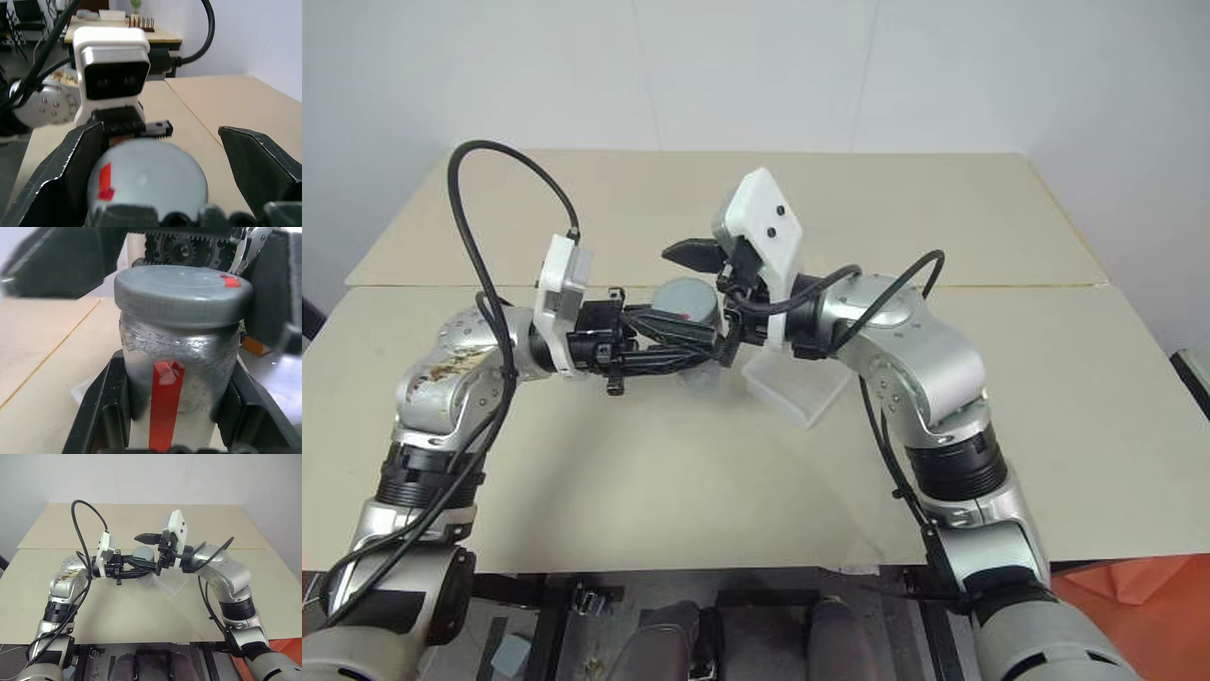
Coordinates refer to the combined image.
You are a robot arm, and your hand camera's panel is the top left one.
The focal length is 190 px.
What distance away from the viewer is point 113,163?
0.269 ft

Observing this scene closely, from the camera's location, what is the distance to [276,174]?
0.203 ft

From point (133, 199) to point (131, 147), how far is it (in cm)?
2.7

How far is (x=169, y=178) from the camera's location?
0.076 meters

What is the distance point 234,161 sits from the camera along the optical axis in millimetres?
86

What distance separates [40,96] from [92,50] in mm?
123

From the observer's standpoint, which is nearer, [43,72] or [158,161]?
[158,161]

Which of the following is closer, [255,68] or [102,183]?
[102,183]

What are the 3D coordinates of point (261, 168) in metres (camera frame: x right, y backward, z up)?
(0.042, -0.069, -0.021)

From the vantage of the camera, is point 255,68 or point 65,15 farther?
point 255,68

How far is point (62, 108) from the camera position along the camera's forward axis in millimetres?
211

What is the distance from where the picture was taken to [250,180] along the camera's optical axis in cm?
7.4

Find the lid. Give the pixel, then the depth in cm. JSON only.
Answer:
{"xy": [146, 184], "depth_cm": 7.3}

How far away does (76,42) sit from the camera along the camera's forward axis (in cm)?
11.0

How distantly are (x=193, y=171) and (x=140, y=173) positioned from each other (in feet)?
0.077

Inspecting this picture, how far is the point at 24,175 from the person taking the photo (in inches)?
11.81

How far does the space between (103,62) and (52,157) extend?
0.206ft

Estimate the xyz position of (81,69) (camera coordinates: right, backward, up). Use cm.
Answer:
(-4.2, -11.6, 2.7)
